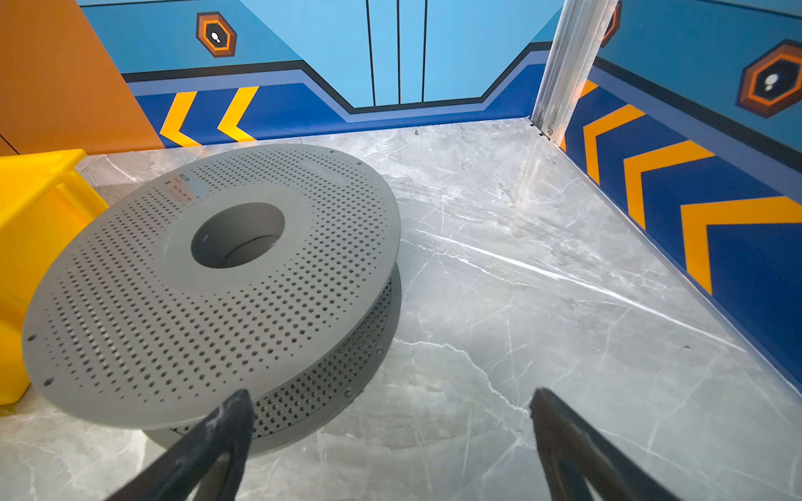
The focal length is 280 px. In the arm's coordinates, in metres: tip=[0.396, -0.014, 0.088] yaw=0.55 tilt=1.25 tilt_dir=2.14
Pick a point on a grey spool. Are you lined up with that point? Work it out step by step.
Grey spool: at (221, 280)
Spot straight below the gripper: (394, 454)
Error right in the image ≈ -0.089 m
Error up in the image ≈ 0.062 m
Image right, in the arm's axes = (cos(yaw), sin(yaw)) = (cos(0.55), sin(0.55)) = (0.853, 0.523)
Image up, in the arm's axes = (-sin(yaw), cos(yaw)) = (-0.523, 0.853)
Move = error right × image right + error up × image up = -0.089 × (0.853, 0.523) + 0.062 × (-0.523, 0.853) = (-0.108, 0.006) m
Goal = tip + move = (0.396, -0.014) + (-0.108, 0.006) = (0.288, -0.008) m
Distance to move = √((-0.108)² + 0.006²) = 0.108 m
Lined up (within 0.02 m)? 0.108 ≥ 0.02, so no
